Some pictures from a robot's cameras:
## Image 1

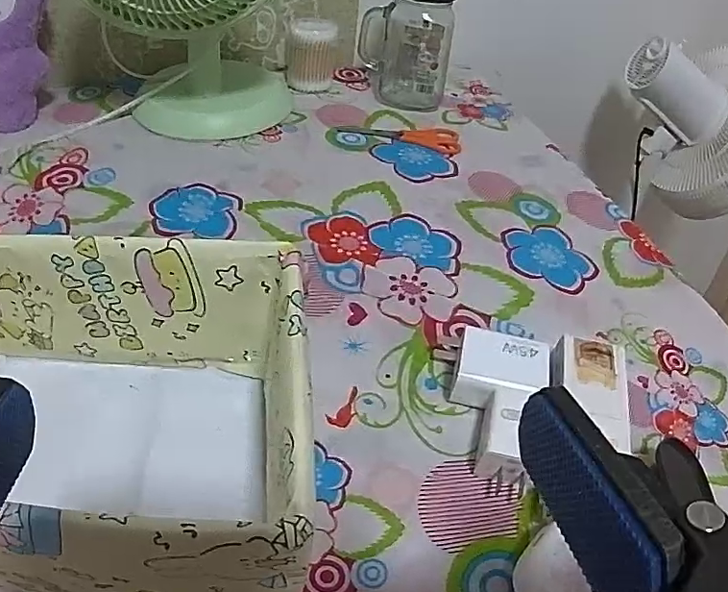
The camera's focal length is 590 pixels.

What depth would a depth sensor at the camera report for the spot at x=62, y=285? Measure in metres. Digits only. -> 0.284
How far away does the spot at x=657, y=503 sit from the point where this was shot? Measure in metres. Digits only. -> 0.078
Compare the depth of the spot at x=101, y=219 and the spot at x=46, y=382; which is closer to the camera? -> spot at x=46, y=382
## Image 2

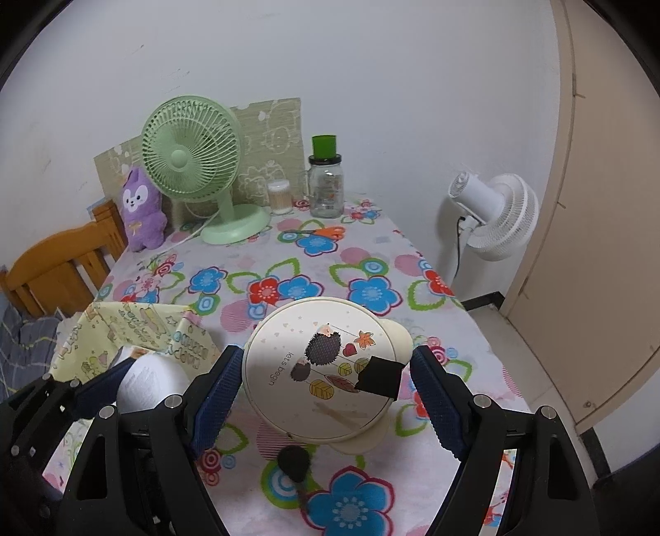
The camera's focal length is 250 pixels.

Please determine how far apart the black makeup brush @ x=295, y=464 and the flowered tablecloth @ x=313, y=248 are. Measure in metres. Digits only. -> 0.368
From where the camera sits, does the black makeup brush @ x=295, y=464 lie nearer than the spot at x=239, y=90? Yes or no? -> yes
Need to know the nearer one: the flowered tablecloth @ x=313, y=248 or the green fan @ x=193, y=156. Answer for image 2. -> green fan
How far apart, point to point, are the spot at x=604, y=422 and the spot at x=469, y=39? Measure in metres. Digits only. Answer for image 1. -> 0.614
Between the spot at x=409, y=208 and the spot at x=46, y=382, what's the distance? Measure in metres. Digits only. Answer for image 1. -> 0.316
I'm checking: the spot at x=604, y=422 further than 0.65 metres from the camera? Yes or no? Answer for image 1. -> no
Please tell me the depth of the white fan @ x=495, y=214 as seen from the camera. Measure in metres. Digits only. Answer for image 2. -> 0.589
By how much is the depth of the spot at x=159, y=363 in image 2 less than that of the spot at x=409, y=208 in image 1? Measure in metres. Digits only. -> 0.390
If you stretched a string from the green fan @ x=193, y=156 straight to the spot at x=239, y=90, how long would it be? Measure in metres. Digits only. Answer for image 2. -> 0.264
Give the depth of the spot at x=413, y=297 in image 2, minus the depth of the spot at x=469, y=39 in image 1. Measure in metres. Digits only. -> -0.392
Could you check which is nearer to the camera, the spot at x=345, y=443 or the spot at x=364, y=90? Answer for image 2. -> spot at x=345, y=443
